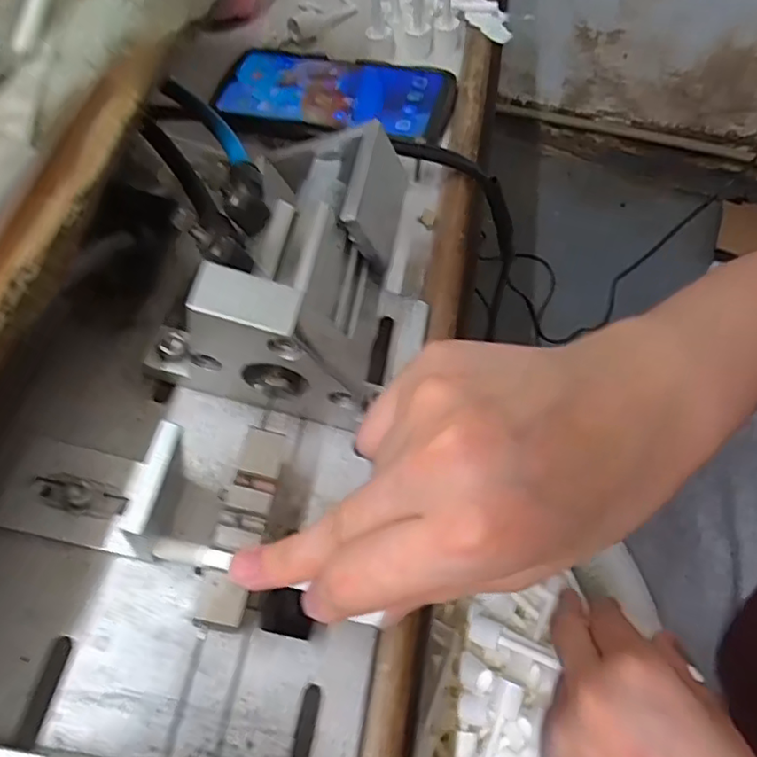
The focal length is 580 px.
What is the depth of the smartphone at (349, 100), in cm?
40.7
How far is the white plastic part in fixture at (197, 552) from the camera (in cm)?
19.8
